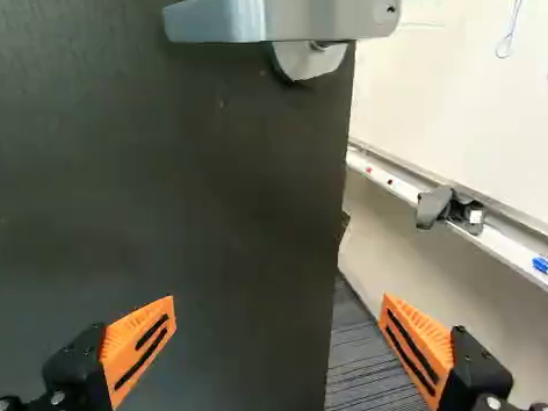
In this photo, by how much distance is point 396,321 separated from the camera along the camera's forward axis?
153 mm

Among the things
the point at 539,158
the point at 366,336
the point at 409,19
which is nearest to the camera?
the point at 539,158

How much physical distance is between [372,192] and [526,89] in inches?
31.70

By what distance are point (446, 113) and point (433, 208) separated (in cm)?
23.2

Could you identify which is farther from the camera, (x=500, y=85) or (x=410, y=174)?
(x=410, y=174)

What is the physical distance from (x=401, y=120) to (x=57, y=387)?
35.41 inches

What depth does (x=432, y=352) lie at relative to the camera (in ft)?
0.385

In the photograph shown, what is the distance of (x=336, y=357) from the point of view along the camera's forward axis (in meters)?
1.014

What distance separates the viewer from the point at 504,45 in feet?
1.727

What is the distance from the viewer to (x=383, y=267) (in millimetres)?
1170

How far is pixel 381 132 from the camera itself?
911 mm

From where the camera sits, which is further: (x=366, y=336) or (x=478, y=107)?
(x=366, y=336)

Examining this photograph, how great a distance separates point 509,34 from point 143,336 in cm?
71.4

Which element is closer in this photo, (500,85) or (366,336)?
(500,85)

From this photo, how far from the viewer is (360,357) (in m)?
1.007

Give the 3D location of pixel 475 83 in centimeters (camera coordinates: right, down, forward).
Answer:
(40.5, -24.4, 58.8)

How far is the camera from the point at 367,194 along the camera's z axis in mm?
1334

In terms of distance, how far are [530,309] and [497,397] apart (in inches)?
28.93

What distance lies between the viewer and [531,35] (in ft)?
1.579

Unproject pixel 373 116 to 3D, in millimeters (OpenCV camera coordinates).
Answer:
(323, -286, 945)

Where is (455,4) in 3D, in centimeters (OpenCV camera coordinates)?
(37.6, -41.4, 61.9)

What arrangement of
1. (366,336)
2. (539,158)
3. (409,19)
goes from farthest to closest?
(366,336) → (409,19) → (539,158)

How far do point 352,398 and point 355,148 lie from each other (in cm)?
90.0
